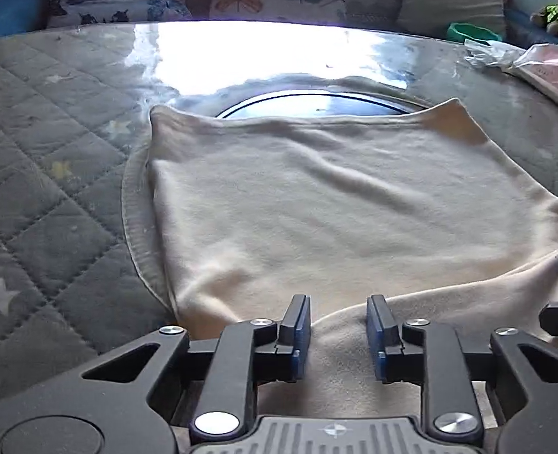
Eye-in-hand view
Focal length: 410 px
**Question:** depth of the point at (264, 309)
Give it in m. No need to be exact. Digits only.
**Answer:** 0.19

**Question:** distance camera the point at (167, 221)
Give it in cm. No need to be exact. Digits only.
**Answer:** 21

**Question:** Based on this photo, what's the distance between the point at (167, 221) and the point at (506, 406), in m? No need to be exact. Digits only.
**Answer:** 0.18

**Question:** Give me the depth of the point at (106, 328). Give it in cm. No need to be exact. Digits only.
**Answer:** 17

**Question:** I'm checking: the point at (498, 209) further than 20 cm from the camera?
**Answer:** Yes

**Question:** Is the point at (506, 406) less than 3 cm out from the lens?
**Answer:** No

